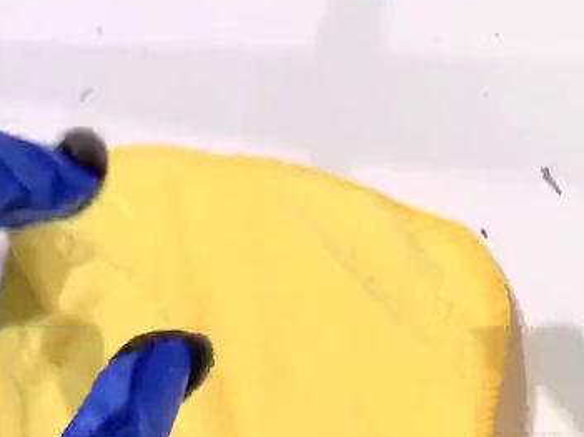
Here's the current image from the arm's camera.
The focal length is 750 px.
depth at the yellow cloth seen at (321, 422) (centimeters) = 25.2
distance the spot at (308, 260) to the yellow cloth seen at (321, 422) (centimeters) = 5.7
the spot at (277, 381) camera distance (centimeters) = 27.0
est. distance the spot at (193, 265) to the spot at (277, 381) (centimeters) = 6.9
